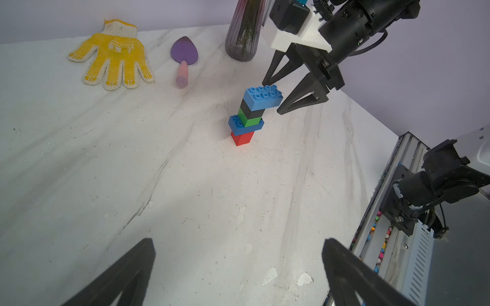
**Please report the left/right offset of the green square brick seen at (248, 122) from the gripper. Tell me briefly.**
13 millimeters to the right, roughly.

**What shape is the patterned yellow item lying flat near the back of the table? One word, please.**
Glove

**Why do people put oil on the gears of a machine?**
Oil reduces friction between the gears, so they run smoothly and wear out more slowly.

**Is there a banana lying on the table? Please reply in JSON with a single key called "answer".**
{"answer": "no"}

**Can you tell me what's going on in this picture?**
A black robotic hand is reaching toward a small stack of colourful toy bricks on a pale table, with a yellow glove and a purple-and-pink object lying further back.

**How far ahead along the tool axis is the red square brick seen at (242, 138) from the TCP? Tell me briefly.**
That'd be 261 millimeters.

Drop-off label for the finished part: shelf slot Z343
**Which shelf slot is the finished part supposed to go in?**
The finished part should go in shelf slot Z343.

